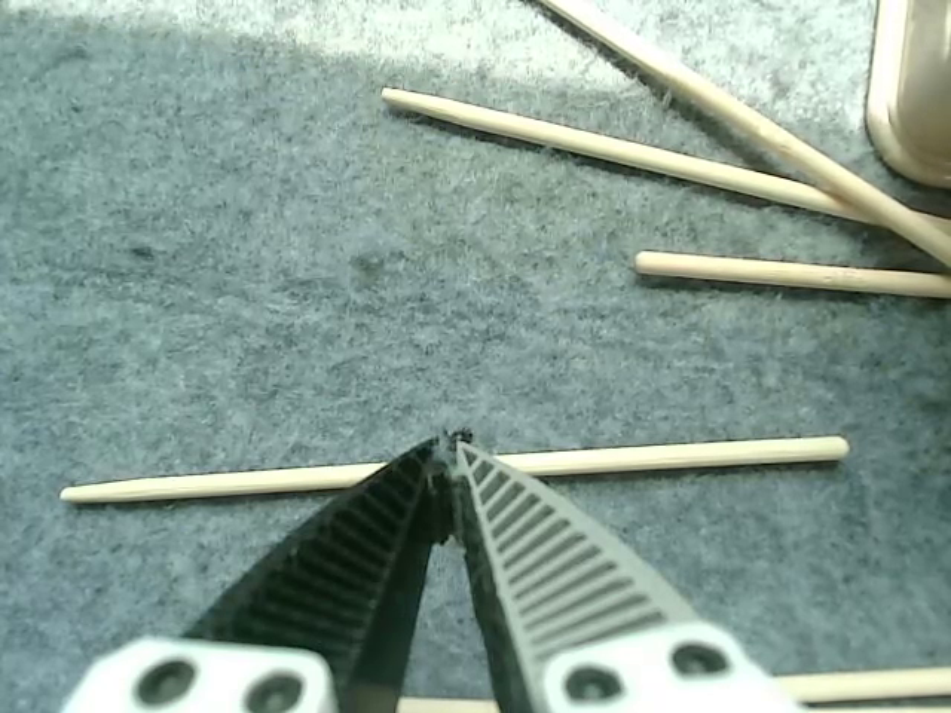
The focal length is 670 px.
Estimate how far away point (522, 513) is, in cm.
10.6
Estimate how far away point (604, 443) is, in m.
0.165
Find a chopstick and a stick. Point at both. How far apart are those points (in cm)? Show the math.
Chopstick: at (540, 132), depth ≈ 17.6 cm
Stick: at (721, 453), depth ≈ 16.0 cm
Difference in the image plane ≈ 9.2 cm
Depth difference = 17.6 - 16.0 = 1.6 cm
Total distance = √(difference in the image plane² + depth difference²) = √(9.2² + 1.6²) = 9.3 cm
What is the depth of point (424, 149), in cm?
18.2
